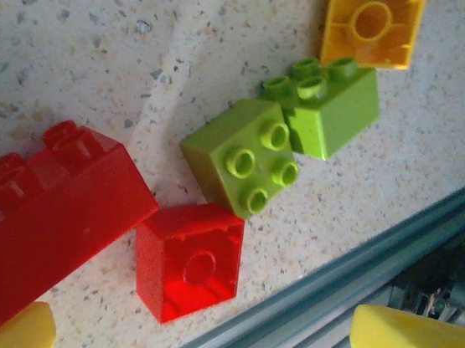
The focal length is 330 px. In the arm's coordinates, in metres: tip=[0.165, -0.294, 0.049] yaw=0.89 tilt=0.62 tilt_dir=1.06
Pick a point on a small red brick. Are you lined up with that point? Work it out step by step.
Small red brick: pixel (190, 261)
Going straight down, the gripper lands at: (175, 294)
Error right in the image ≈ 0.007 m
Error up in the image ≈ 0.009 m
Image right, in the arm's axes = (cos(yaw), sin(yaw)) = (cos(0.89), sin(0.89)) = (0.629, 0.777)
Image up, in the arm's axes = (-sin(yaw), cos(yaw)) = (-0.777, 0.629)
Move = error right * image right + error up * image up = 0.007 * (0.629, 0.777) + 0.009 * (-0.777, 0.629) = (-0.003, 0.011) m
New position = tip + move = (0.165, -0.294) + (-0.003, 0.011) = (0.162, -0.283) m
Distance to move = sqrt((-0.003)^2 + 0.011^2) = 0.011 m
Lined up (within 0.02 m)? 0.011 < 0.02, so yes
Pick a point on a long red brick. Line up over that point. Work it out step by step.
Long red brick: pixel (21, 226)
Going straight down, the gripper lands at: (175, 294)
Error right in the image ≈ -0.039 m
Error up in the image ≈ 0.037 m
Image right, in the arm's axes = (cos(yaw), sin(yaw)) = (cos(0.89), sin(0.89)) = (0.629, 0.777)
Image up, in the arm's axes = (-sin(yaw), cos(yaw)) = (-0.777, 0.629)
Move = error right * image right + error up * image up = -0.039 * (0.629, 0.777) + 0.037 * (-0.777, 0.629) = (-0.053, -0.007) m
New position = tip + move = (0.165, -0.294) + (-0.053, -0.007) = (0.112, -0.301) m
Distance to move = sqrt((-0.053)^2 + (-0.007)^2) = 0.053 m
Lined up before the move (within 0.02 m)? 0.053 >= 0.02, so no
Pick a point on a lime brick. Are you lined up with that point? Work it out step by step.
Lime brick: pixel (243, 159)
Going straight down, the gripper lands at: (175, 294)
Error right in the image ≈ 0.028 m
Error up in the image ≈ 0.040 m
Image right, in the arm's axes = (cos(yaw), sin(yaw)) = (cos(0.89), sin(0.89)) = (0.629, 0.777)
Image up, in the arm's axes = (-sin(yaw), cos(yaw)) = (-0.777, 0.629)
Move = error right * image right + error up * image up = 0.028 * (0.629, 0.777) + 0.040 * (-0.777, 0.629) = (-0.013, 0.047) m
New position = tip + move = (0.165, -0.294) + (-0.013, 0.047) = (0.152, -0.247) m
Distance to move = sqrt((-0.013)^2 + 0.047^2) = 0.049 m
Lined up (within 0.02 m)? 0.049 >= 0.02, so no
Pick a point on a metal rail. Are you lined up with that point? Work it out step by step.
Metal rail: pixel (306, 297)
Going straight down, the gripper lands at: (175, 294)
Error right in the image ≈ 0.106 m
Error up in the image ≈ -0.064 m
Image right, in the arm's axes = (cos(yaw), sin(yaw)) = (cos(0.89), sin(0.89)) = (0.629, 0.777)
Image up, in the arm's axes = (-sin(yaw), cos(yaw)) = (-0.777, 0.629)
Move = error right * image right + error up * image up = 0.106 * (0.629, 0.777) + (-0.064) * (-0.777, 0.629) = (0.116, 0.042) m
New position = tip + move = (0.165, -0.294) + (0.116, 0.042) = (0.281, -0.252) m
Distance to move = sqrt(0.116^2 + 0.042^2) = 0.123 m
Lined up (within 0.02 m)? 0.123 >= 0.02, so no
